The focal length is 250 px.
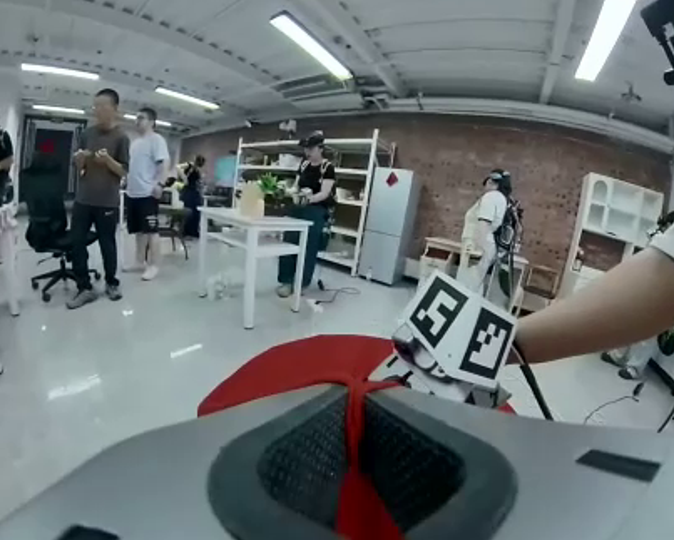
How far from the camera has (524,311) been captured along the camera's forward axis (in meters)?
2.74

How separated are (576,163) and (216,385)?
4145 millimetres

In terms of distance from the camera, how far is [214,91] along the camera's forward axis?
12.856ft

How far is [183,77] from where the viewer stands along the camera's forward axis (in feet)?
10.93

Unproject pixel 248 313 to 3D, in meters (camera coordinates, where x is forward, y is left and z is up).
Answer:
(1.686, 0.613, -0.301)

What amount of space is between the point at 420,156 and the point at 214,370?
11.493 ft

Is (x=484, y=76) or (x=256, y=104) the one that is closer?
(x=484, y=76)

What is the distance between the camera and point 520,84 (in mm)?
2151

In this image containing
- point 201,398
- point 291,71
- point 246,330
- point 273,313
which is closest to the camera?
point 201,398

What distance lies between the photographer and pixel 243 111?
469.1 centimetres

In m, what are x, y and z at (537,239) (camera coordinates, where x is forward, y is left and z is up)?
(2.608, -2.503, 0.373)

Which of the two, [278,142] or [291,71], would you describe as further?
[278,142]

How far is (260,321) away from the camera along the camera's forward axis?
1.86 meters

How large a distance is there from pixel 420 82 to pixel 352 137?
4.462 ft

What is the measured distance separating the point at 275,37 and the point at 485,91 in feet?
8.99

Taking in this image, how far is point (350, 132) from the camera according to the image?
3797 millimetres

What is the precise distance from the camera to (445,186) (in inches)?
124.60

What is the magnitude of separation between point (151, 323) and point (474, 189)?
145.61 inches

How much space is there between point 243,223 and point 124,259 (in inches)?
85.58

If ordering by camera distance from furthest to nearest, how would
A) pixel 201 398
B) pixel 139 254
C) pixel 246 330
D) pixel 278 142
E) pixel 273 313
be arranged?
pixel 278 142 → pixel 139 254 → pixel 273 313 → pixel 246 330 → pixel 201 398

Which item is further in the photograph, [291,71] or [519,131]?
[291,71]

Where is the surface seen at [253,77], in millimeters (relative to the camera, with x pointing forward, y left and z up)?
(3131, 1278, 2865)

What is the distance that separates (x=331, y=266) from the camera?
148.06 inches
